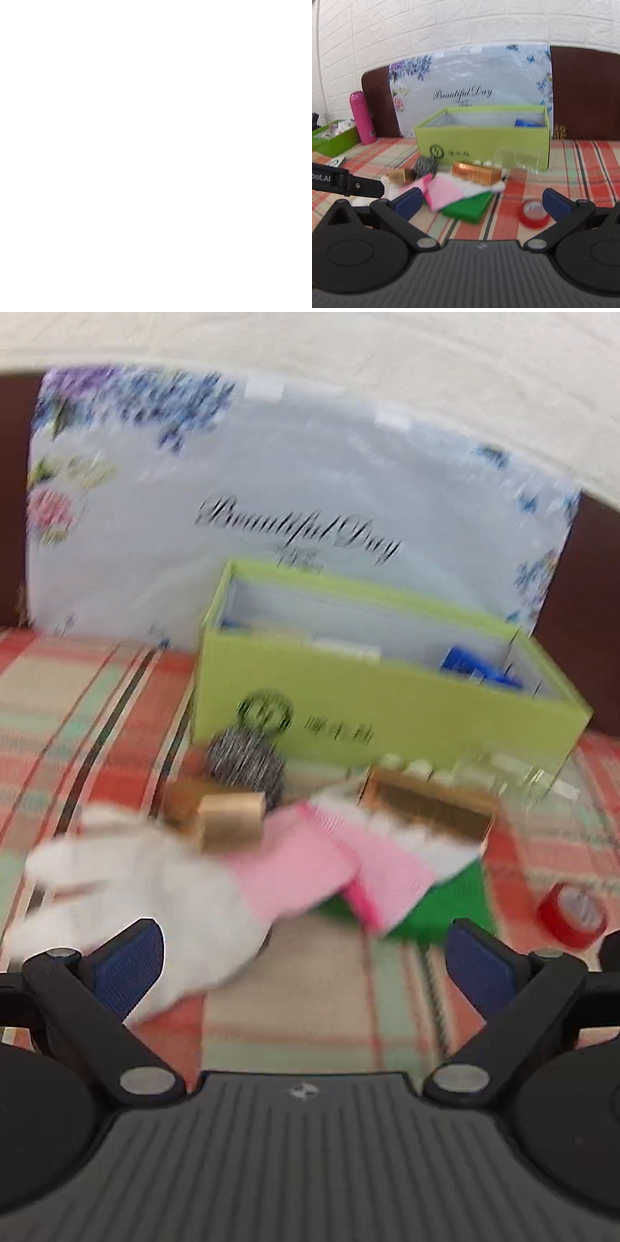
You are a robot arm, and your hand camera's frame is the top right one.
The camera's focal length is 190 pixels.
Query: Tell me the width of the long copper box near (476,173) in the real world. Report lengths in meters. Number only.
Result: 0.030
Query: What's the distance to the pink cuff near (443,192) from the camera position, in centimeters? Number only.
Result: 28.2
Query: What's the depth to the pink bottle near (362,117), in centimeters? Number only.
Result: 56.4
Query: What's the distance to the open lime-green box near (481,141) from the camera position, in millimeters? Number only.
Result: 355
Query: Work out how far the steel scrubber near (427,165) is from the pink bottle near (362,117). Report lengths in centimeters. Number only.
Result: 40.1
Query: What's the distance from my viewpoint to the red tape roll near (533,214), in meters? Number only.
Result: 0.238
